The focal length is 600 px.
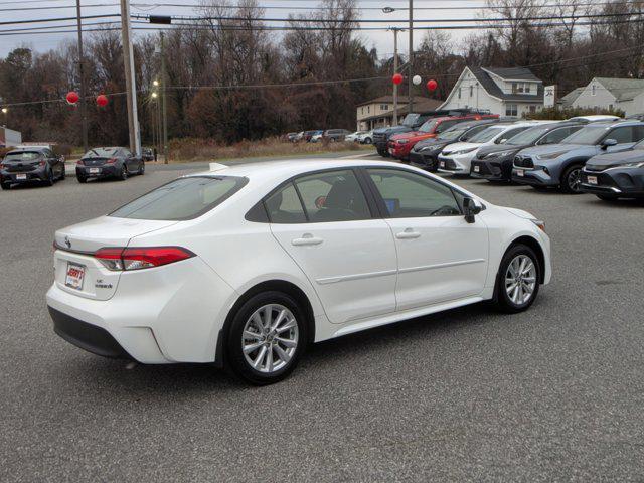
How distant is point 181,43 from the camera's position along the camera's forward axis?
71500mm

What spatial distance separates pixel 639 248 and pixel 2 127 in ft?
248

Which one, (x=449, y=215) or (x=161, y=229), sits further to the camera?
(x=449, y=215)

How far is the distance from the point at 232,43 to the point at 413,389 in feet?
231

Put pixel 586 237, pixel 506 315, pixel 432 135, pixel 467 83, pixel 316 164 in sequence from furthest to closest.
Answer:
pixel 467 83 → pixel 432 135 → pixel 586 237 → pixel 506 315 → pixel 316 164

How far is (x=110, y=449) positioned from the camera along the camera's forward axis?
335 centimetres

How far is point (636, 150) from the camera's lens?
12.6 metres

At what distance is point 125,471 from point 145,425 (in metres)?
0.54

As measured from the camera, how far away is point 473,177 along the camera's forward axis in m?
19.0

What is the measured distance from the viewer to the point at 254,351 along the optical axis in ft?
13.5

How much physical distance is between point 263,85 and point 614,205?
2392 inches

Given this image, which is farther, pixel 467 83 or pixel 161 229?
pixel 467 83

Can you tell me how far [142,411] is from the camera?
12.6 ft

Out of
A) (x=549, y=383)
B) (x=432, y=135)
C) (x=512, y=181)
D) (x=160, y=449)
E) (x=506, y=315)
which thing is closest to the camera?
(x=160, y=449)

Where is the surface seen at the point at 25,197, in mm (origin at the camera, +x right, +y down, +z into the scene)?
(-9206, -1360, 18578)

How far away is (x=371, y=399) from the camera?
391 cm

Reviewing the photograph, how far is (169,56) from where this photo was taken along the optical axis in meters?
71.4

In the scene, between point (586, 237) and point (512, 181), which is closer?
point (586, 237)

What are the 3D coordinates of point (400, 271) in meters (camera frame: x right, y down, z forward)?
(0.63, 0.24, 4.75)

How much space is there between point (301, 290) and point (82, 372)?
1830 millimetres

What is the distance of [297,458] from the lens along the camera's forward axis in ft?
10.5

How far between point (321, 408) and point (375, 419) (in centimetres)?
38

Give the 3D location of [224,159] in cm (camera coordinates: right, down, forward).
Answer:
(-595, -503, 3666)
